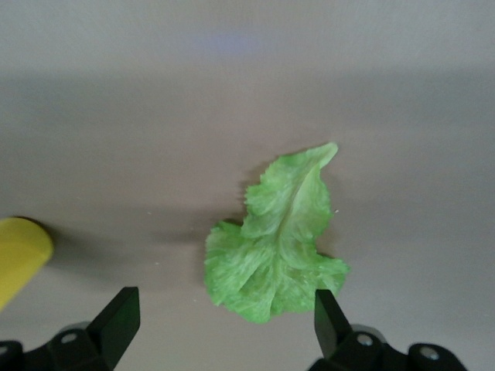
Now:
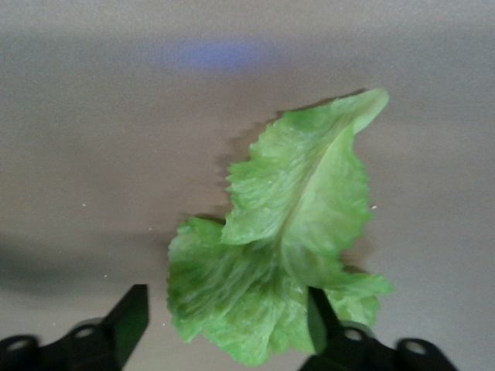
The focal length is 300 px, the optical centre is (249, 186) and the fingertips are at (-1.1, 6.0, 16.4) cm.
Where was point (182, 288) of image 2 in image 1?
[214, 268]
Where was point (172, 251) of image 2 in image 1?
[208, 243]
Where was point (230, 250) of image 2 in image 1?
[245, 242]
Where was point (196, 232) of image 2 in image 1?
[224, 230]
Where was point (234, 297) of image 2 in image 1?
[247, 274]
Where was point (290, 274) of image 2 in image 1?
[285, 259]
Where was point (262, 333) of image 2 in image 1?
[267, 299]
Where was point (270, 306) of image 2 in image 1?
[271, 281]
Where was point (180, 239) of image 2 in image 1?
[213, 235]
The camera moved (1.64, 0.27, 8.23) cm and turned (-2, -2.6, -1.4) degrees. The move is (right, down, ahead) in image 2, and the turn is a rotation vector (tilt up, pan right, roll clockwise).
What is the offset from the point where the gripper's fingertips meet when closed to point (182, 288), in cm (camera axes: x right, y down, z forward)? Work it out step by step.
Match in image 1: (214, 268)
Lens distortion: small
Without the rotation = (214, 268) rotated by (2, 2.6, 1.4) degrees = (226, 256)
Shift in x = 226 - 182 = 44 px
Pixels from centre = 226 - 249 = -23 px
Depth = (focal length × move right - pixels from centre × move ahead) / shift = (300 × 1.64 - (-23) × 8.23) / 44 = (492 - (-189.29)) / 44 = 681.29 / 44 = 15.5 cm
Right of the camera = (x - centre x) × depth / focal length = (182 - 249) × 15.5 / 300 = -3.5 cm
Down from the camera = (y - centre y) × depth / focal length = (288 - 186) × 15.5 / 300 = 5.3 cm
From the fingertips = (right, down, depth) - fingertips = (-3.5, 5.3, 15.5) - (-1.1, 6.0, 16.4) = (-2.4, -0.7, -0.9) cm
Between the fingers? maybe
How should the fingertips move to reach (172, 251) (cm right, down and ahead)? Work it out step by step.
Match in image 1: (208, 243)
Lens distortion: small
Without the rotation = (208, 243) rotated by (2, 2.6, 1.4) degrees = (221, 231)
Shift in x = 221 - 172 = 49 px
Pixels from centre = 221 - 249 = -28 px
Depth = (focal length × move right - pixels from centre × move ahead) / shift = (300 × 1.64 - (-28) × 8.23) / 49 = (492 - (-230.44)) / 49 = 722.44 / 49 = 14.7 cm
Right of the camera = (x - centre x) × depth / focal length = (172 - 249) × 14.7 / 300 = -3.8 cm
Down from the camera = (y - centre y) × depth / focal length = (251 - 186) × 14.7 / 300 = 3.2 cm
From the fingertips = (right, down, depth) - fingertips = (-3.8, 3.2, 14.7) - (-1.1, 6.0, 16.4) = (-2.7, -2.8, -1.7) cm
Between the fingers? no
